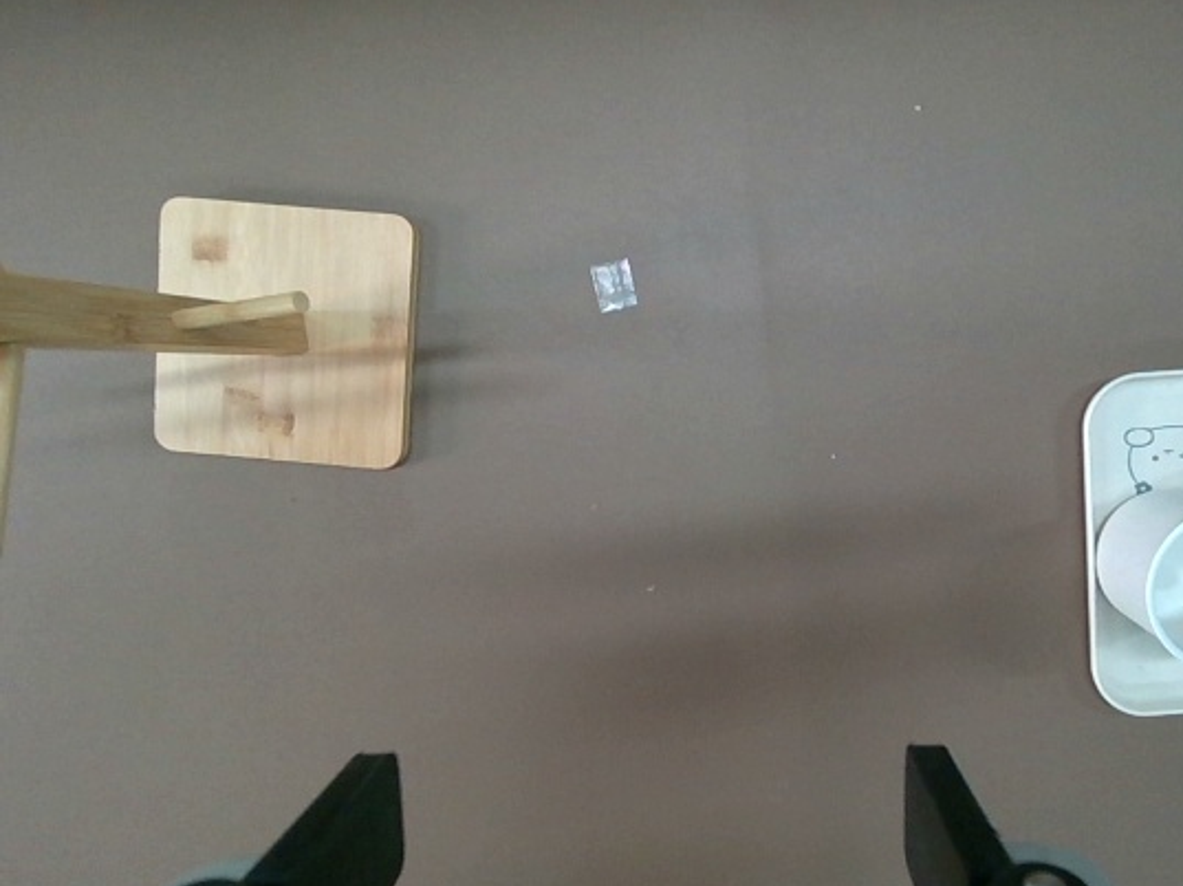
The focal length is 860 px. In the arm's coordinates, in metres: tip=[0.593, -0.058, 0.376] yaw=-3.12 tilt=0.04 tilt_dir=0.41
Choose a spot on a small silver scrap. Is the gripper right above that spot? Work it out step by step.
Small silver scrap: pixel (615, 285)
Where the gripper would land: (718, 481)
Error right in the picture: about -0.062 m
Error up in the picture: about 0.124 m
Picture right, in the arm's axes = (cos(yaw), sin(yaw)) = (cos(-3.12), sin(-3.12)) = (-1.000, -0.022)
Picture up, in the arm's axes = (-sin(yaw), cos(yaw)) = (0.022, -1.000)
Move = error right * picture right + error up * picture up = -0.062 * (-1.000, -0.022) + 0.124 * (0.022, -1.000) = (0.065, -0.123) m
Goal = tip + move = (0.593, -0.058) + (0.065, -0.123) = (0.658, -0.181) m
Distance to move = sqrt(0.065^2 + (-0.123)^2) = 0.139 m
Lined up (within 0.02 m)? 0.139 >= 0.02, so no
